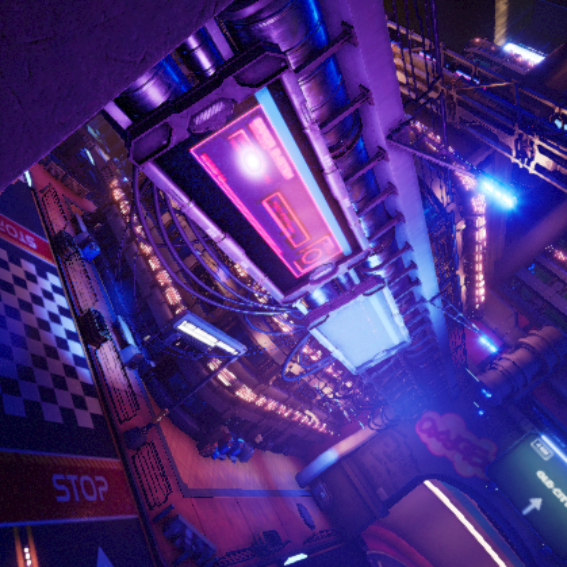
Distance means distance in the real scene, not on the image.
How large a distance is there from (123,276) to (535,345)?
1312 inches

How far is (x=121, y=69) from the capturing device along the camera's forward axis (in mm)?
4966

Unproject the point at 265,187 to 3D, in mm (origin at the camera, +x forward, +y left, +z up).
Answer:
(9012, 371, 2048)

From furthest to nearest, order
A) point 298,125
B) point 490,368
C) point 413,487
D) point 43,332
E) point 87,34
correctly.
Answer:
point 413,487 > point 490,368 > point 43,332 > point 298,125 > point 87,34

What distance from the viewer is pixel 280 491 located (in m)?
33.8

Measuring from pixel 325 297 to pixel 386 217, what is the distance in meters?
4.02

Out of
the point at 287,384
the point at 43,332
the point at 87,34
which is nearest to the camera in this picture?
the point at 87,34

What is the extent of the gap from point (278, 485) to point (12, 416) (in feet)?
74.6

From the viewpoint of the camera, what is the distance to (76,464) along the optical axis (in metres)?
17.8

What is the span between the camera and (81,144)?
45629mm

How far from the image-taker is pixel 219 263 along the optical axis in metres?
12.2

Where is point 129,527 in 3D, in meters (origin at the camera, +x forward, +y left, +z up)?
(18.04, 6.20, -9.71)

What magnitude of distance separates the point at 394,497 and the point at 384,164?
38.2 meters

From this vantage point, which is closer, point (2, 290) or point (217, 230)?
point (217, 230)

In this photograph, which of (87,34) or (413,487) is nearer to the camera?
(87,34)

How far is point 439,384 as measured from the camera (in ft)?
108

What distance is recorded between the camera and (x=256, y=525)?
26.9 metres

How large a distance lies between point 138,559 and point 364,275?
1392 centimetres

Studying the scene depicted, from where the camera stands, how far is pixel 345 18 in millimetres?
7561

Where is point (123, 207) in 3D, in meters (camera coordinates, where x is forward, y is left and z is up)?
(32.64, 12.16, 5.85)

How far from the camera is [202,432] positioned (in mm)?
27330

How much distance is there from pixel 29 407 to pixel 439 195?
23.3 meters
